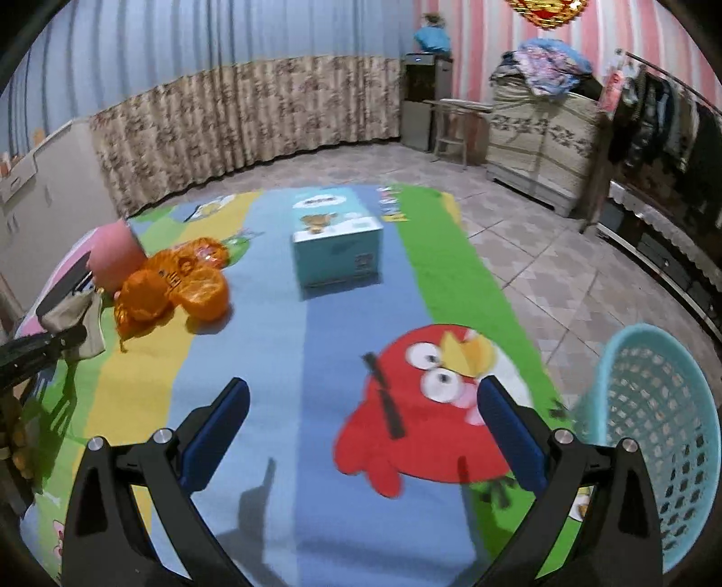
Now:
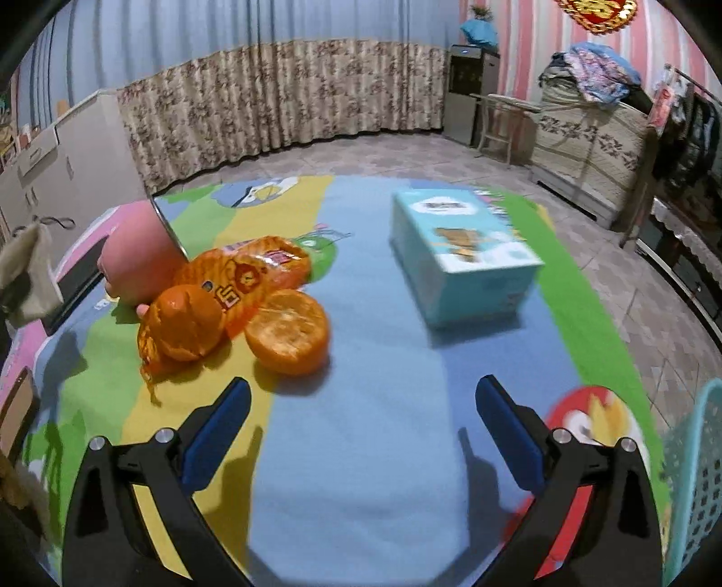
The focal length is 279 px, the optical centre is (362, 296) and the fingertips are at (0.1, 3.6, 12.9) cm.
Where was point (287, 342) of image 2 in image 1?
[199, 296]
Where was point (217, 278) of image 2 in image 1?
[167, 268]
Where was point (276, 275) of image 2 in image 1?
[204, 262]
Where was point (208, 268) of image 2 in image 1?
[161, 262]
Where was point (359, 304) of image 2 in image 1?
[256, 275]
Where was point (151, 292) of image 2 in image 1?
[125, 282]
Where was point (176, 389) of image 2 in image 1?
[137, 340]
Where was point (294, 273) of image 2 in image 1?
[216, 261]
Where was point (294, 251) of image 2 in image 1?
[218, 246]
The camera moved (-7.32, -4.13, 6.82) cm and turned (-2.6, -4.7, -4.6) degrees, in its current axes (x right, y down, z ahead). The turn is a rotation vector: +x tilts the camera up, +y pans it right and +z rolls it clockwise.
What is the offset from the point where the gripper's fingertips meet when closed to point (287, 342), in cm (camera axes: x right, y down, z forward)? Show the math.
Same point in image 1: (199, 296)
Lens distortion: large, but it mostly cancels out here
Without the rotation = (199, 296) rotated by (2.6, 4.7, 4.6) degrees = (229, 272)
Disparity in y = 272 - 342 = -70 px
Pixels from centre = 272 - 296 = -24 px
Depth = (focal length * move down - pixels from centre * move ahead) / disparity = (279 * (-4.13) - (-24) * 6.82) / (-70) = (-1152.27 - (-163.68)) / (-70) = -988.59 / (-70) = 14.1 cm
Right of the camera = (x - centre x) * depth / focal length = (287 - 362) * 14.1 / 279 = -3.8 cm
Down from the camera = (y - centre y) * depth / focal length = (342 - 296) * 14.1 / 279 = 2.3 cm
Offset = (right, down, depth) - fingertips = (-3.8, 2.3, 14.1) - (0.1, 3.6, 12.9) = (-3.9, -1.3, 1.2) cm
Is that point where the fingertips would close? maybe
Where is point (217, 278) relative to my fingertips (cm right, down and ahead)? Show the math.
Same point in image 1: (167, 268)
Lens distortion: too large to triangulate
Depth by eye: about 17.2 cm
Right of the camera: about -9.9 cm
Down from the camera: about -1.2 cm
Offset = (right, down, depth) - fingertips = (-9.9, -1.2, 17.2) - (0.1, 3.6, 12.9) = (-10.0, -4.8, 4.3) cm
Is that point where the fingertips would close? no
